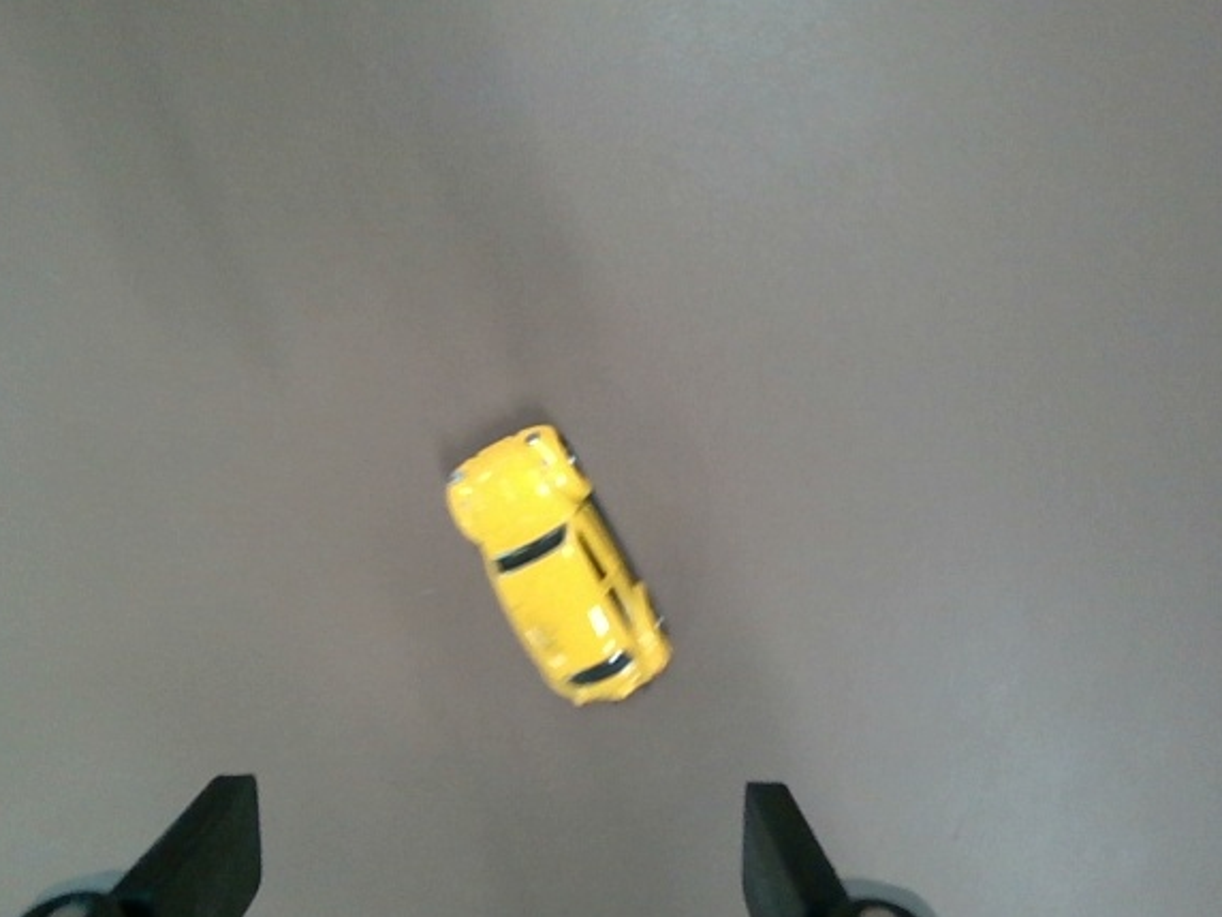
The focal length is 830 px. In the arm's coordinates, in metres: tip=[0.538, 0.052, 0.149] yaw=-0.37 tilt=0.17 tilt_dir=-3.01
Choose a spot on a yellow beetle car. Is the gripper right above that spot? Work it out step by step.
Yellow beetle car: at (584, 616)
Where the gripper would land: (578, 608)
Error right in the image ≈ 0.002 m
Error up in the image ≈ -0.002 m
Image right, in the arm's axes = (cos(yaw), sin(yaw)) = (cos(-0.37), sin(-0.37)) = (0.932, -0.362)
Image up, in the arm's axes = (-sin(yaw), cos(yaw)) = (0.362, 0.932)
Move = error right × image right + error up × image up = 0.002 × (0.932, -0.362) + (-0.002) × (0.362, 0.932) = (0.001, -0.003) m
Goal = tip + move = (0.538, 0.052) + (0.001, -0.003) = (0.539, 0.049) m
Length of the move = √(0.001² + (-0.003)²) = 0.003 m
Lined up (within 0.02 m)? 0.003 < 0.02, so yes
